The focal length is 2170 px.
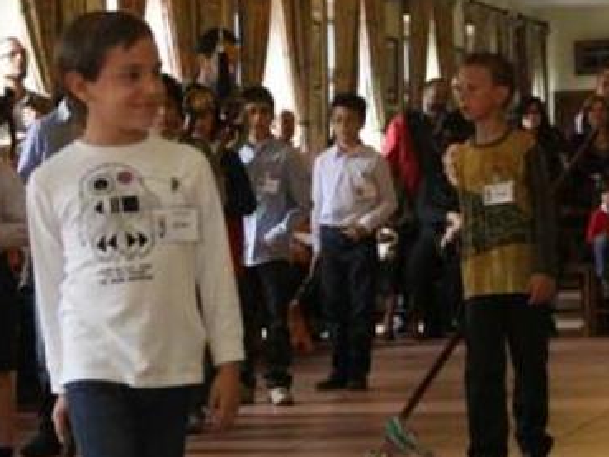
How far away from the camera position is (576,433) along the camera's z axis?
8502 mm

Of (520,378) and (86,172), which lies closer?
(86,172)

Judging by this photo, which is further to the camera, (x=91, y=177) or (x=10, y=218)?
(x=10, y=218)

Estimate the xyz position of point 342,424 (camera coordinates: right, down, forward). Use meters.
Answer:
(0.16, 0.83, 9.19)

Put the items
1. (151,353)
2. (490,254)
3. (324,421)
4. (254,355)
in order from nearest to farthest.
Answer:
(151,353), (490,254), (324,421), (254,355)

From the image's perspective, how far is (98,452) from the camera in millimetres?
3978

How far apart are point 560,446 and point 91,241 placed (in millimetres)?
4340

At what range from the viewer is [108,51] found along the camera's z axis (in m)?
4.02

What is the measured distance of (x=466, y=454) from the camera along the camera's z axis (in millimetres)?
7781

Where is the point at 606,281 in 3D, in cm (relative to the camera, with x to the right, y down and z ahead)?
(204, 36, 1474)

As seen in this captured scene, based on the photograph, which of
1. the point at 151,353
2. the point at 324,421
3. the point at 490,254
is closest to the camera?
the point at 151,353

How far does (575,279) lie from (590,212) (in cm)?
198

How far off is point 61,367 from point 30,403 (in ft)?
22.0

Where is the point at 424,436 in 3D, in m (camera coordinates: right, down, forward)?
(0.48, 0.82, 8.60)

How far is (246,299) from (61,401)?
6.12 meters

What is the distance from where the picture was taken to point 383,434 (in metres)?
8.37

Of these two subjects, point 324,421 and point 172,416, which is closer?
point 172,416

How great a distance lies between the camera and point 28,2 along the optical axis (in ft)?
46.0

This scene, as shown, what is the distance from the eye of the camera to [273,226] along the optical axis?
10.8 metres

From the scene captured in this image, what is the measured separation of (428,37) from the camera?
23669 millimetres

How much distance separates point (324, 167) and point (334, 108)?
1.65ft

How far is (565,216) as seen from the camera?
1571cm

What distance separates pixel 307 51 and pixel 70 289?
51.6ft
